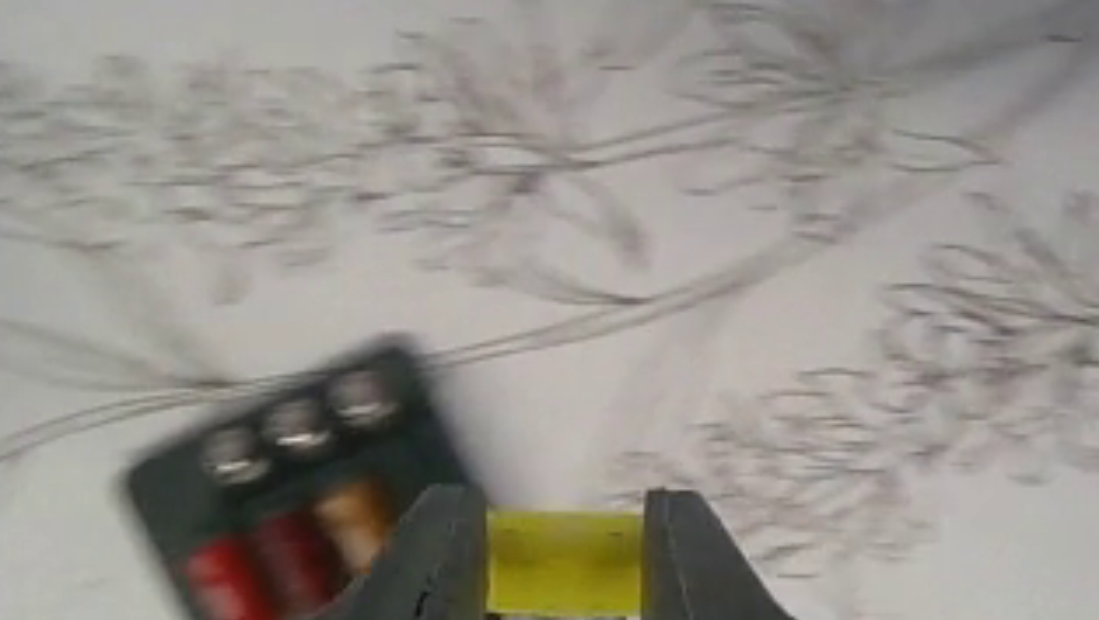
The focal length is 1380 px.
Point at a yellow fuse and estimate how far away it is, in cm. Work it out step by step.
Location: (554, 562)
Edge pixels: (565, 513), (565, 614)
Size in the image = 614 − 513 = 101 px
Actual size ≈ 1.1 cm
Distance = focal length × actual size ÷ size in the image = 1380 × 1.1 ÷ 101 = 15.0 cm
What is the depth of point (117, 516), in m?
0.279
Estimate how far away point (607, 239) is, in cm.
23.8
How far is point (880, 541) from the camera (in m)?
0.236
